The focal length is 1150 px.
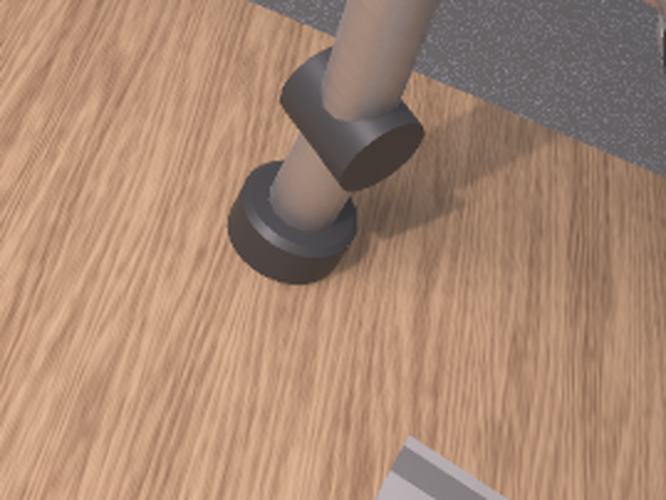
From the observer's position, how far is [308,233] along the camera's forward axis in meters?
0.652

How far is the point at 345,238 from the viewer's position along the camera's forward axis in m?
0.661

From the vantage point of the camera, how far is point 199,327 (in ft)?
2.074

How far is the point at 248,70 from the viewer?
2.514 feet

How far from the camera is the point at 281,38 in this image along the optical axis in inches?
31.40

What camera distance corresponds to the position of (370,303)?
68.5 cm

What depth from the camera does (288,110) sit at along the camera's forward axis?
1.998 feet

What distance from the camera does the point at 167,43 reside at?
753mm

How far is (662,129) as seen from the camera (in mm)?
2567

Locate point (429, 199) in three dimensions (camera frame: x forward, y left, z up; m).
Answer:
(0.756, -0.064, 0.033)

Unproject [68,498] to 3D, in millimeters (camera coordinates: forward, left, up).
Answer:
(551, 119, -113)

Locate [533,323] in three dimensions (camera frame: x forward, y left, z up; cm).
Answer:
(72.4, -12.7, -4.6)
